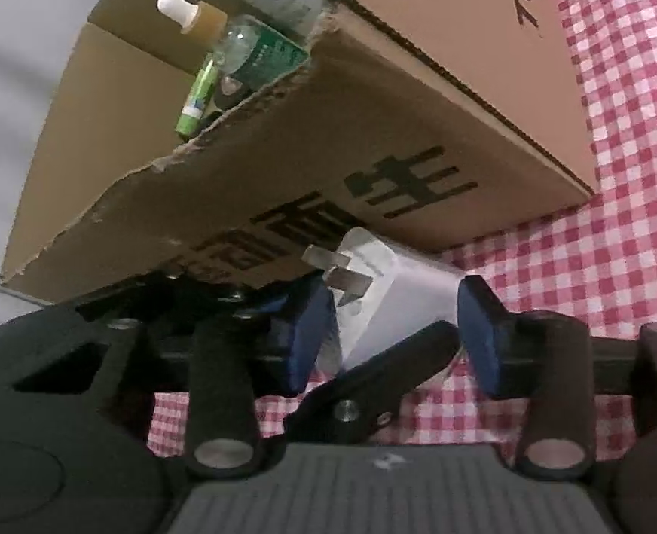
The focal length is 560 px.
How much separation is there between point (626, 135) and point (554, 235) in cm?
3.9

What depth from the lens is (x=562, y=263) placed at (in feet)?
0.53

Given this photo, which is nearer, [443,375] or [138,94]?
[443,375]

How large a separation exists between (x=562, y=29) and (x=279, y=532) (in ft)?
0.62

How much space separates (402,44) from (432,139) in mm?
29

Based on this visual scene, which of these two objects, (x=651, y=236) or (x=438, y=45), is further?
(x=651, y=236)

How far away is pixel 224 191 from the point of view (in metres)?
0.14

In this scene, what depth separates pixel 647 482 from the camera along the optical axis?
0.05 m

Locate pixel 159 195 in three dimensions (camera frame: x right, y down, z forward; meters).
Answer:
(-0.046, -0.018, 0.148)

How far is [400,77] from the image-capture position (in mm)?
103

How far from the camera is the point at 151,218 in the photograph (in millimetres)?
161

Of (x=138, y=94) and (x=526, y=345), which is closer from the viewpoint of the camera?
(x=526, y=345)

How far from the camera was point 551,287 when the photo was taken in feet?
0.53

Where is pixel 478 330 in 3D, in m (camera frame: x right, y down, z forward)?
(0.030, 0.013, 0.111)

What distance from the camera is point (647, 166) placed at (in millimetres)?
145

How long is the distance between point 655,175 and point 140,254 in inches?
6.47

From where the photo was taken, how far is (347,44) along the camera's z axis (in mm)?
92

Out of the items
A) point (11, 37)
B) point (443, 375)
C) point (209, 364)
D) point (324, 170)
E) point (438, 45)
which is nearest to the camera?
point (209, 364)

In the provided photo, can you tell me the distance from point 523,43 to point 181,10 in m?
0.16

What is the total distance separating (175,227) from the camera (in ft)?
0.54

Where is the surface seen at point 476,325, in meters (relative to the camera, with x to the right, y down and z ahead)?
(0.030, 0.013, 0.113)

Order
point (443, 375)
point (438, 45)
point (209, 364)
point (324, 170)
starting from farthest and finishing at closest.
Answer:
point (443, 375), point (324, 170), point (438, 45), point (209, 364)

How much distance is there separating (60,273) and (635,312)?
0.677 feet
